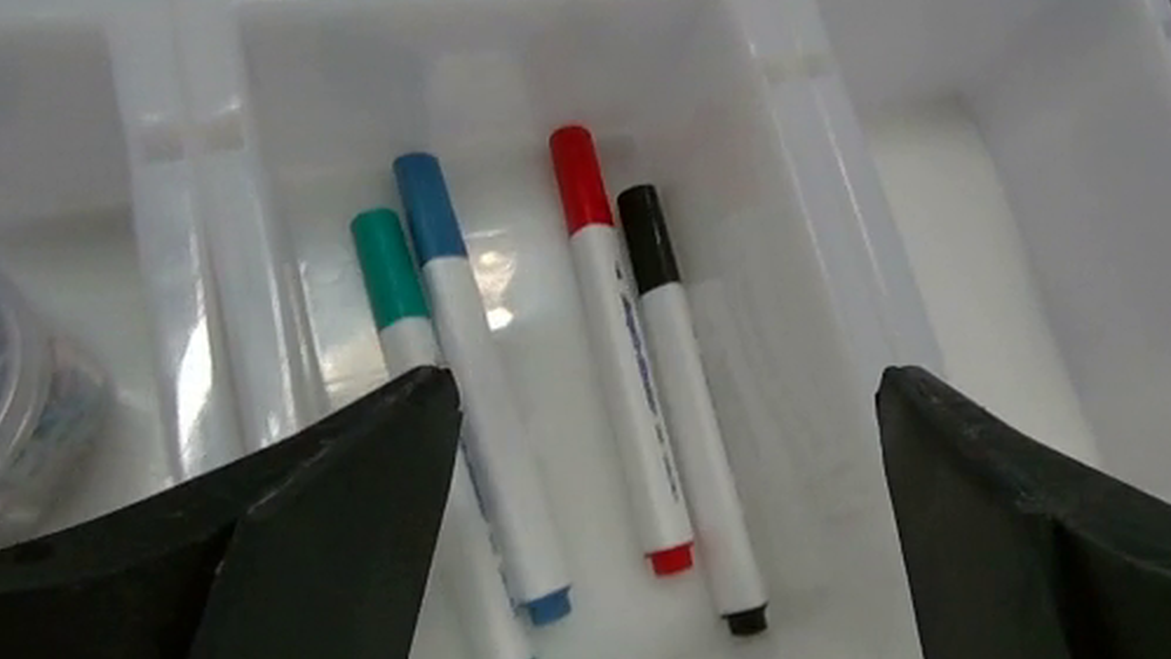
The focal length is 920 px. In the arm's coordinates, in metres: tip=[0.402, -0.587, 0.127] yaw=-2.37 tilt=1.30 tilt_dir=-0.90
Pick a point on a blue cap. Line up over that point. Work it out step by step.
Blue cap: pixel (421, 177)
Going straight down, the gripper lands at: (574, 468)
Offset right in the image ≈ -0.042 m
Offset up in the image ≈ 0.066 m
Image right, in the arm's axes = (cos(yaw), sin(yaw)) = (cos(-2.37), sin(-2.37)) = (-0.717, -0.697)
Image up, in the arm's axes = (-sin(yaw), cos(yaw)) = (0.697, -0.717)
Move = offset right × image right + offset up × image up = -0.042 × (-0.717, -0.697) + 0.066 × (0.697, -0.717) = (0.076, -0.018) m
Goal = tip + move = (0.402, -0.587) + (0.076, -0.018) = (0.478, -0.605) m
Length of the move = √(0.076² + (-0.018)²) = 0.078 m
Lined up before moving (within 0.02 m)? 0.078 ≥ 0.02, so no
